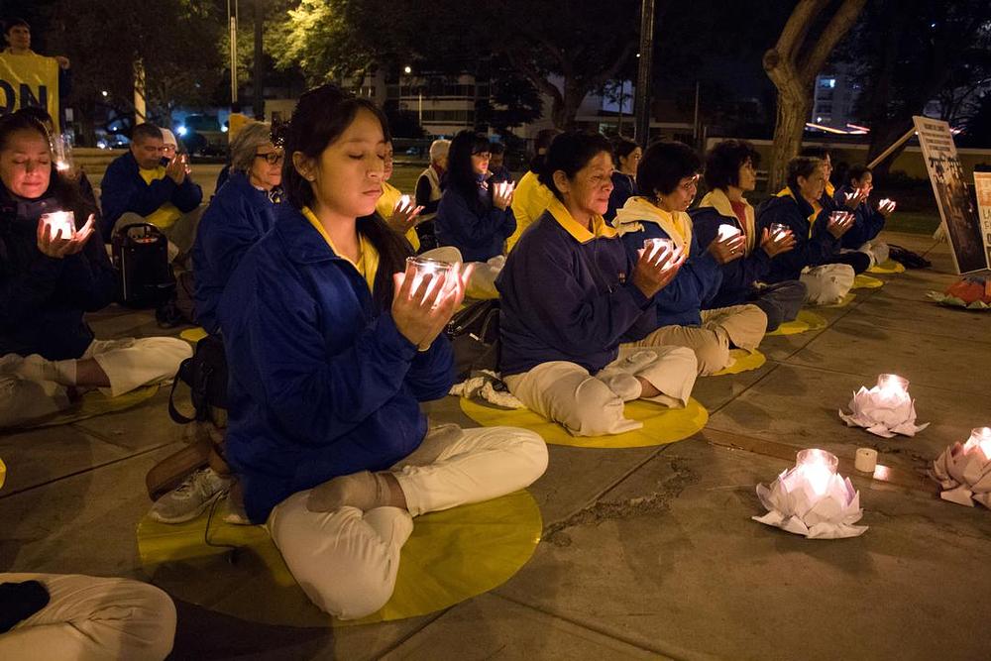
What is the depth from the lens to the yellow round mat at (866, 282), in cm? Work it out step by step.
Edge pixels: (853, 283), (884, 282)
True span across the line of sight ≈ 32.4 cm
Span in the image = √((884 − 853)² + (283 − 282)²) = 31 px
Focal length ≈ 900 px
Depth = focal length × true span / span in the image = 900 × 32.4 / 31 = 940.6 cm
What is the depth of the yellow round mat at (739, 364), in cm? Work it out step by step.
Edge pixels: (713, 373), (763, 365)
True span across the line of sight ≈ 33.9 cm
Span in the image = √((763 − 713)² + (373 − 365)²) = 51 px
Depth = focal length × true span / span in the image = 900 × 33.9 / 51 = 598.2 cm
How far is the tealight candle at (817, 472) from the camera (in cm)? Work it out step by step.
Edge pixels: (817, 448), (817, 496)
True span across the line of sight ≈ 18.7 cm
Span in the image = 496 − 448 = 48 px
Depth = focal length × true span / span in the image = 900 × 18.7 / 48 = 350.6 cm
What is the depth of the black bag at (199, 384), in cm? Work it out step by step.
Edge pixels: (206, 335), (203, 422)
True span across the line of sight ≈ 32.5 cm
Span in the image = √((206 − 203)² + (422 − 335)²) = 87 px
Depth = focal length × true span / span in the image = 900 × 32.5 / 87 = 336.2 cm
